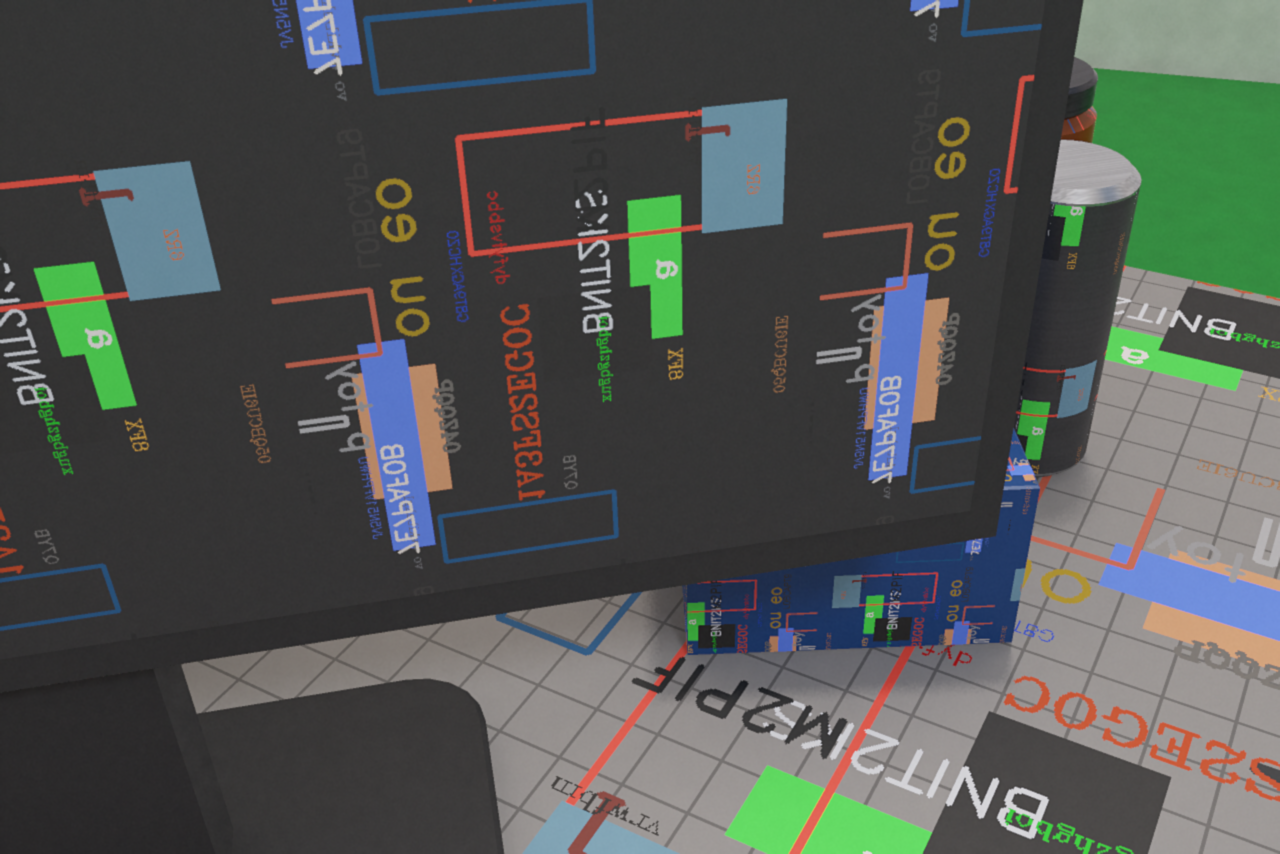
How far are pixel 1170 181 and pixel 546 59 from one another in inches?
91.71

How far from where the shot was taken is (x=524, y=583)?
0.342 m

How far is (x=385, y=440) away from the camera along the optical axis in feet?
1.011

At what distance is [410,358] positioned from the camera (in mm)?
297

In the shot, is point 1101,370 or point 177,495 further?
point 1101,370

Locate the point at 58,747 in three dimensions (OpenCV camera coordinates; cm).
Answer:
(-15.4, 8.5, 35.5)

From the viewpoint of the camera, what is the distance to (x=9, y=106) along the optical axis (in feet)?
0.819

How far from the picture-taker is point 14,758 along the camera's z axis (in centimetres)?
35.4

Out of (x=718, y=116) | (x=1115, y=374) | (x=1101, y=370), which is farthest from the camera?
(x=1115, y=374)

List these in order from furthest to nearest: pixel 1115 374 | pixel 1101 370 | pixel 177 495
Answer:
1. pixel 1115 374
2. pixel 1101 370
3. pixel 177 495

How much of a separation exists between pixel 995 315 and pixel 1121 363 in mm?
351

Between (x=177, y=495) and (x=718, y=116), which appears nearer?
(x=718, y=116)

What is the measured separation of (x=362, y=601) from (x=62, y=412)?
0.086 metres

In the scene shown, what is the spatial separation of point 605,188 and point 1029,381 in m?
0.307

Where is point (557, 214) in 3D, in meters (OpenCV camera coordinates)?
(-0.018, -0.045, 0.284)

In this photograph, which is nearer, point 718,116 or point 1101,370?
point 718,116

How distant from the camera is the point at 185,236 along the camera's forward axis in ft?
0.889

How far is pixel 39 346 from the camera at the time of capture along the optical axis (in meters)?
0.278

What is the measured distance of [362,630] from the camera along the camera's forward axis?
34.0 cm

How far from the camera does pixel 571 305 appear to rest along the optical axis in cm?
29.8

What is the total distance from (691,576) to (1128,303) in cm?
42.3

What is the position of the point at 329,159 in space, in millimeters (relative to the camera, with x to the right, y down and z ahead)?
(-62, -53, 268)

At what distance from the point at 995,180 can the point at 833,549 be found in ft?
0.354
